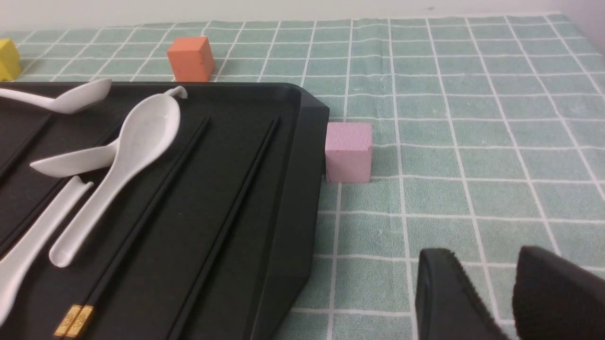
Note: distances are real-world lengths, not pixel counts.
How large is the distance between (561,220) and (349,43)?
0.339 metres

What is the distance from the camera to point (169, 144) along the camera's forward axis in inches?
14.53

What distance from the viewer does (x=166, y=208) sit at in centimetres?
33.0

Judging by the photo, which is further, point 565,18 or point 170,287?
point 565,18

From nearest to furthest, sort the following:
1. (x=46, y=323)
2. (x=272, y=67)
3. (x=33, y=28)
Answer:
1. (x=46, y=323)
2. (x=272, y=67)
3. (x=33, y=28)

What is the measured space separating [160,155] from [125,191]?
45mm

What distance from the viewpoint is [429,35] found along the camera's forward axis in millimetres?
535

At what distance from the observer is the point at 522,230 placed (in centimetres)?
29.4

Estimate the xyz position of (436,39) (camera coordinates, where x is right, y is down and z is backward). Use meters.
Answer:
(0.151, -0.167, -0.522)

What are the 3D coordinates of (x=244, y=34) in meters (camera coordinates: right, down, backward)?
(-0.093, -0.197, -0.591)

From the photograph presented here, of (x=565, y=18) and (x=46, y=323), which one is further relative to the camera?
(x=565, y=18)

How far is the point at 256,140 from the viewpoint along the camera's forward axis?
0.385 m

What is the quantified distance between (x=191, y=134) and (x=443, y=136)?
0.749 ft

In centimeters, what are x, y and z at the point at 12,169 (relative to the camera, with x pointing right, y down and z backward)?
(-26.6, -0.8, -38.2)

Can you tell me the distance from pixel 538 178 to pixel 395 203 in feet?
0.368

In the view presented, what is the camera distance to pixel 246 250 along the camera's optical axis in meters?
0.294

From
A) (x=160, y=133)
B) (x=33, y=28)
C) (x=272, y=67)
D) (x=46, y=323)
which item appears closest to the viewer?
(x=46, y=323)

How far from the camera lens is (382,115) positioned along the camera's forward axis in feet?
1.357

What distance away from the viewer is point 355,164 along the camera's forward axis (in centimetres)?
32.1

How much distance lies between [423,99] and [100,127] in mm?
318

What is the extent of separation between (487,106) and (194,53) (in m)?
0.297

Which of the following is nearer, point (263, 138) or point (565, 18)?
point (263, 138)

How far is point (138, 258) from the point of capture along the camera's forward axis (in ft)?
0.971
